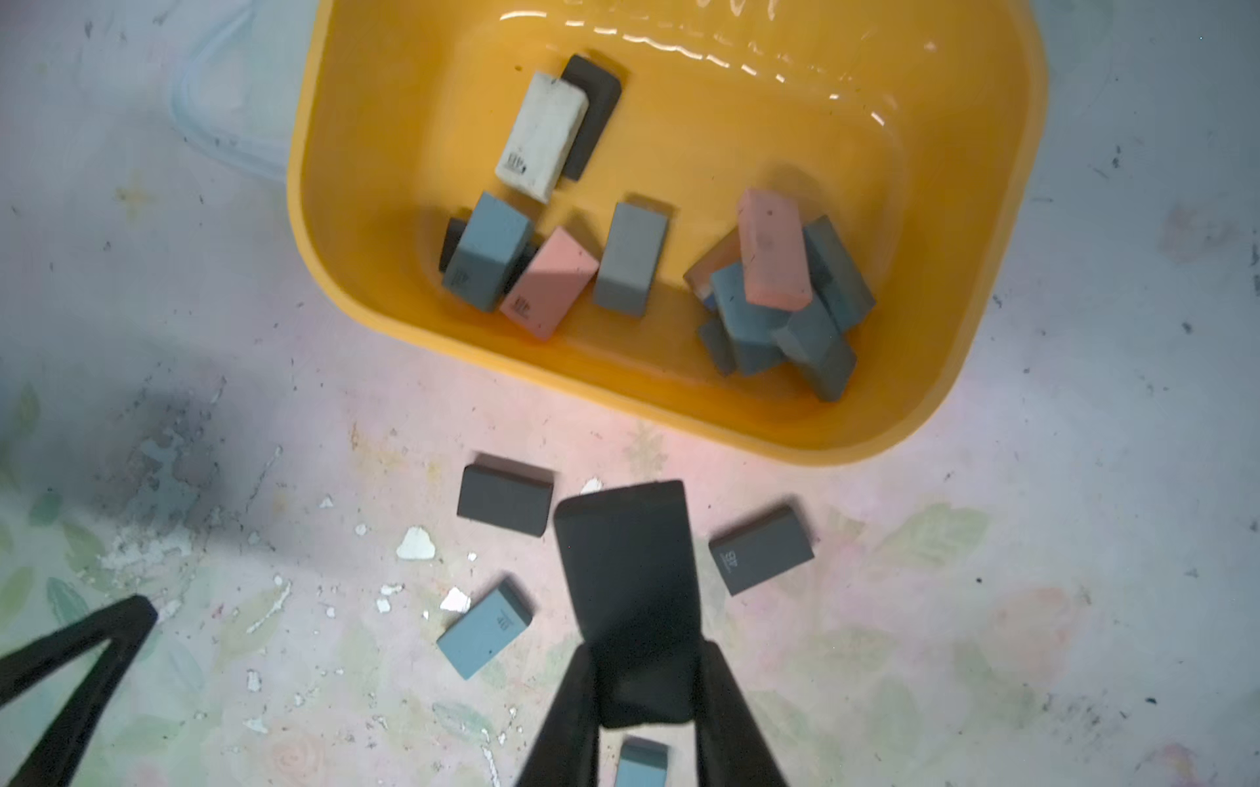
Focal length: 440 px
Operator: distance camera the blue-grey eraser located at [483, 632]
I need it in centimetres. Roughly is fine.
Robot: The camera is 23 centimetres from the blue-grey eraser located at [483, 632].
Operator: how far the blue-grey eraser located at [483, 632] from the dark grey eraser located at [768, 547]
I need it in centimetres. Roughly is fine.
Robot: Around 15 centimetres.
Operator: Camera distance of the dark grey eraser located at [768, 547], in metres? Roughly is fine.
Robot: It's roughly 0.21 metres from the lens.
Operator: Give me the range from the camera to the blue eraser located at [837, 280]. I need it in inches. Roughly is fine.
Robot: The camera is 7 inches from the blue eraser located at [837, 280].
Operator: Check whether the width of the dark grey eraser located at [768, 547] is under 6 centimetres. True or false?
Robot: true
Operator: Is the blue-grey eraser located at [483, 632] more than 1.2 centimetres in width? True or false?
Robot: true
